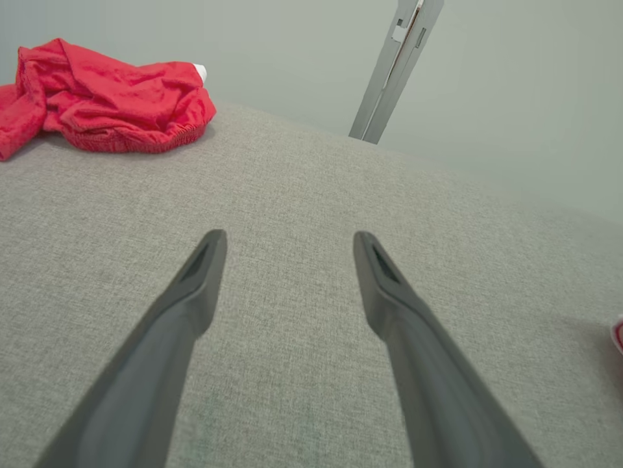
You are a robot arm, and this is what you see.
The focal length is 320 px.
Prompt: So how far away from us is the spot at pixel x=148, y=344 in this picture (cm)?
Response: Approximately 6.5 centimeters.

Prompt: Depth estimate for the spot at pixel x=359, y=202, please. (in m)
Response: Approximately 0.303 meters.

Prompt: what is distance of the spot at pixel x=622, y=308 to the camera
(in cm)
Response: Approximately 30.5 centimeters.

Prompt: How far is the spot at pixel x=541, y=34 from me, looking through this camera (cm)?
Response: Approximately 60.7 centimeters.

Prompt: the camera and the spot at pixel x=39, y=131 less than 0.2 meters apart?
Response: No.

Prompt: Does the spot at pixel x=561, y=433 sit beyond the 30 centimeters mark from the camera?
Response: No.

